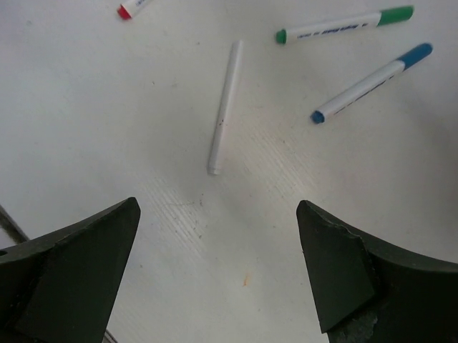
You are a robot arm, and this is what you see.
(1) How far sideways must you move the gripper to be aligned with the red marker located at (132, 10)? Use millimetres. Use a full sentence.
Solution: The TCP must translate sideways to align with the red marker located at (132, 10), by 81 mm left.
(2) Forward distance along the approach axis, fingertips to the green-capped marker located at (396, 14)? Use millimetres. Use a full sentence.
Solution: To be level with the green-capped marker located at (396, 14), the gripper must still advance 190 mm.
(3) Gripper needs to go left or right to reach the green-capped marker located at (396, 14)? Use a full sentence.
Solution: The side of the gripper that the green-capped marker located at (396, 14) is on is the right.
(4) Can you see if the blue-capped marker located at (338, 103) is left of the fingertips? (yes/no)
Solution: no
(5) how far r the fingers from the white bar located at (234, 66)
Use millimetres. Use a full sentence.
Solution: The white bar located at (234, 66) is located 160 mm from the end effector's fingertips.
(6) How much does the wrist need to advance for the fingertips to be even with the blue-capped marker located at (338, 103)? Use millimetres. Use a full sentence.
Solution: Along where the gripper points, the separation between its tips and the blue-capped marker located at (338, 103) is 135 mm.
